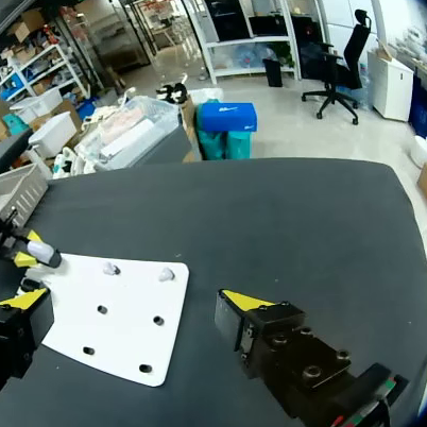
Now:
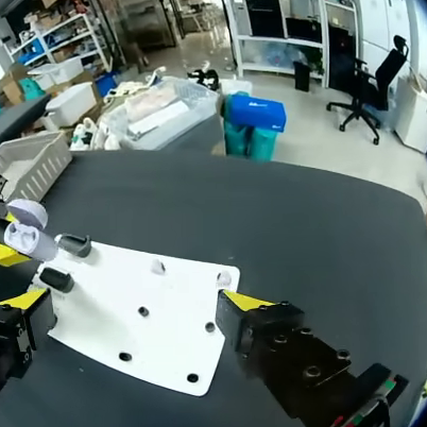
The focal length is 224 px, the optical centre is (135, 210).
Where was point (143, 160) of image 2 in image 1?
[111, 179]
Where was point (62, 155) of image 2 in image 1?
[38, 185]
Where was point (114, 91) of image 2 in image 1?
[89, 118]
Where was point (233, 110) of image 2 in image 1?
[204, 119]
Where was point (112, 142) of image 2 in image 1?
[89, 167]
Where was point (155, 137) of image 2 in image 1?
[124, 157]
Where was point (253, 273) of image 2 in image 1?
[200, 266]
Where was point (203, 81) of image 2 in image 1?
[171, 95]
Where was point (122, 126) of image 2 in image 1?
[96, 151]
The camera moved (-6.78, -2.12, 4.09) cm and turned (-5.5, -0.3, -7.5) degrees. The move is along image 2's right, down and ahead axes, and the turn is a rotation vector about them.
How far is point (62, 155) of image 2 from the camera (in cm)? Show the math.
Match in image 1: (38, 185)
Lens distortion: too large to triangulate
Estimated depth ≈ 51.8 cm
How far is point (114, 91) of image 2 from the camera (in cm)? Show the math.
Match in image 1: (89, 118)
Lens distortion: too large to triangulate
Estimated depth ≈ 123.3 cm
